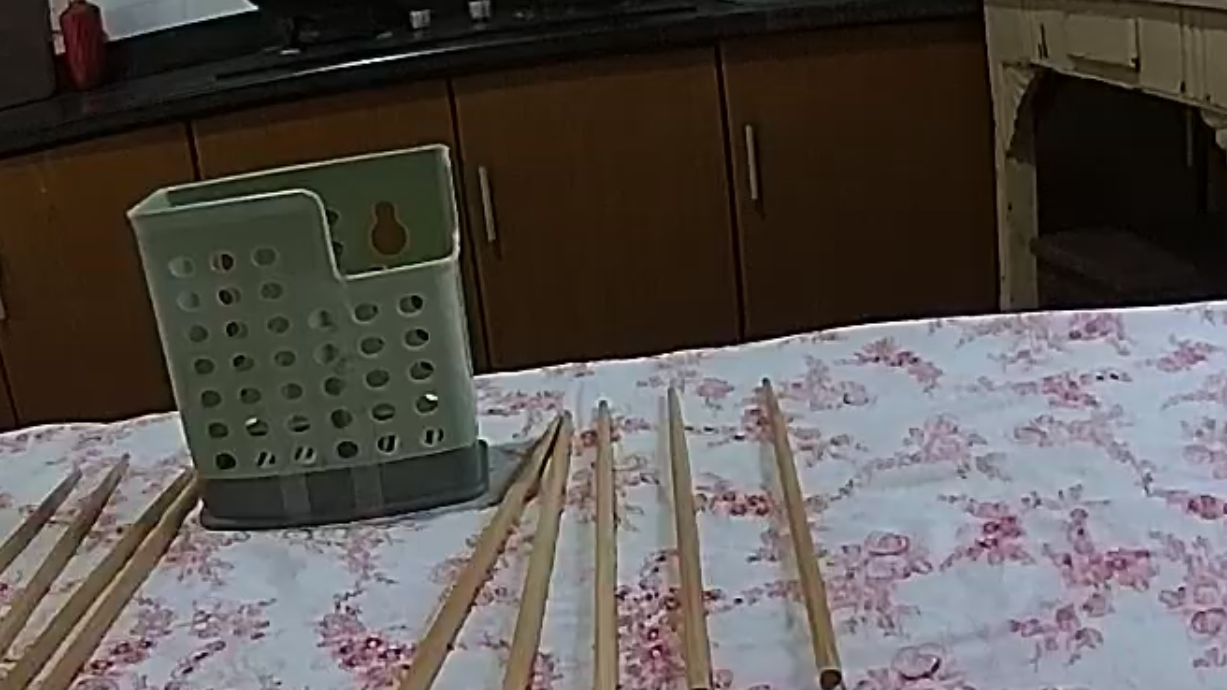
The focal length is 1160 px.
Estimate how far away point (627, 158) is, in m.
1.57
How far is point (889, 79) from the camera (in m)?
1.53
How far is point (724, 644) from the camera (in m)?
0.36
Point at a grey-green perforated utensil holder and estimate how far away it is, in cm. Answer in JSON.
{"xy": [302, 290], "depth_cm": 44.7}
